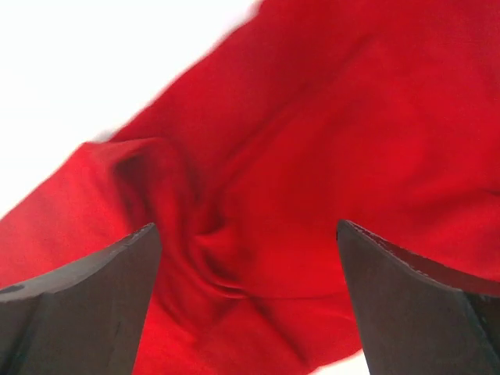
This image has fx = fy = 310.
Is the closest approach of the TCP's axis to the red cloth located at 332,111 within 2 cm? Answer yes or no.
No
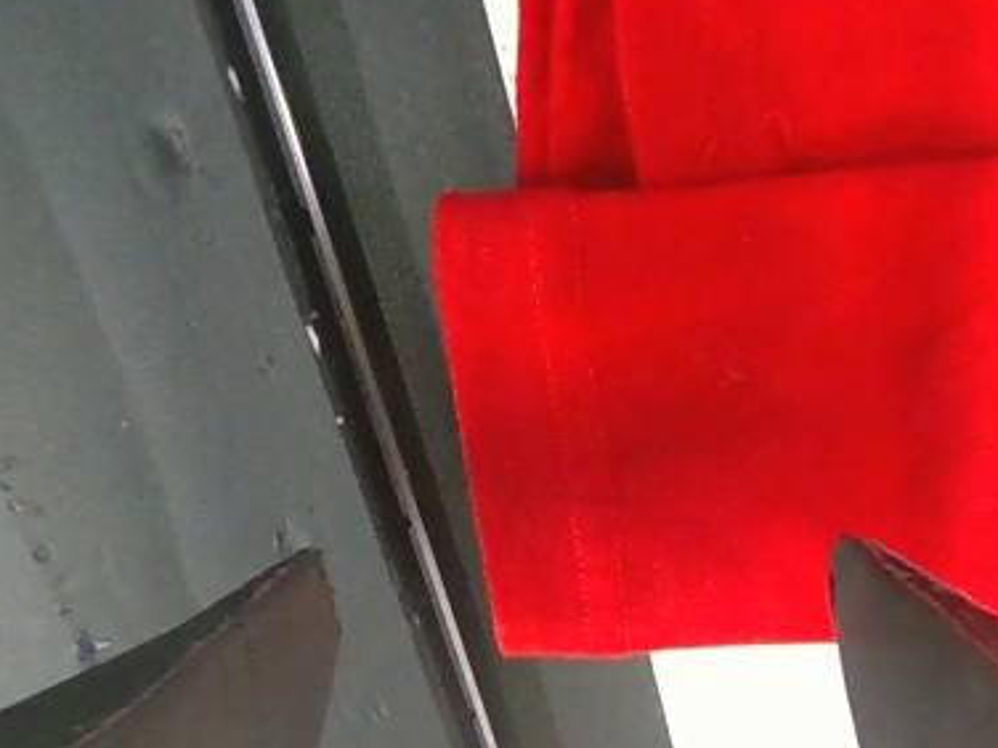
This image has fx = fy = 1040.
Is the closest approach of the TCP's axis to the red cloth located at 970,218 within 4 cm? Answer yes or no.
No
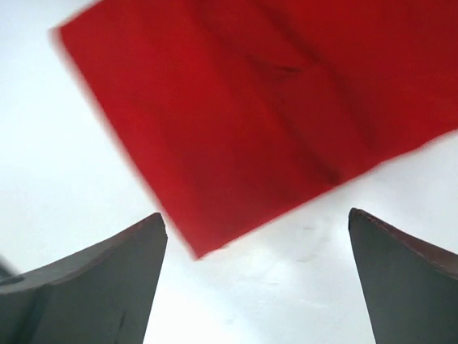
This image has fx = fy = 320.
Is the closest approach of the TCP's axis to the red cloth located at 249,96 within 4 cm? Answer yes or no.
Yes
